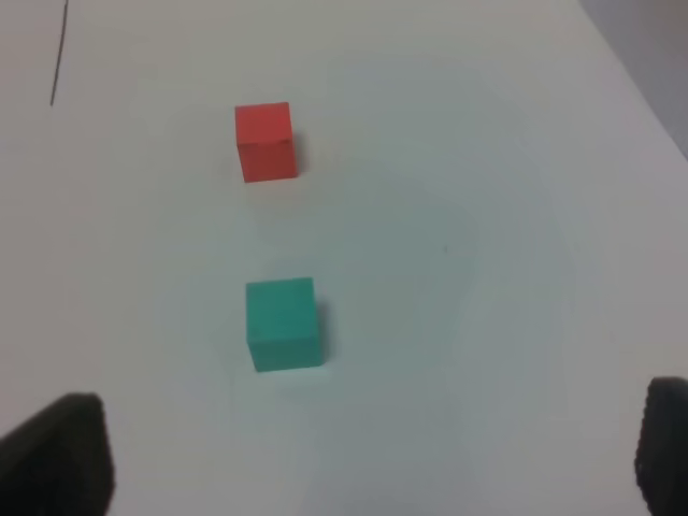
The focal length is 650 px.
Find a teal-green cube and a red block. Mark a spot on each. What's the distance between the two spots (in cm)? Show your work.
Teal-green cube: pixel (283, 332), depth ≈ 35.0 cm
Red block: pixel (263, 124), depth ≈ 45.3 cm
Difference across the image ≈ 13.5 cm
Depth difference = 45.3 - 35.0 = 10.3 cm
Straight-line distance = sqrt(difference across the image^2 + depth difference^2) = sqrt(13.5^2 + 10.3^2) = 17.0 cm
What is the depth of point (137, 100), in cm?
54.2
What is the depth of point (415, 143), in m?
0.517
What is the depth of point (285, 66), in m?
0.575
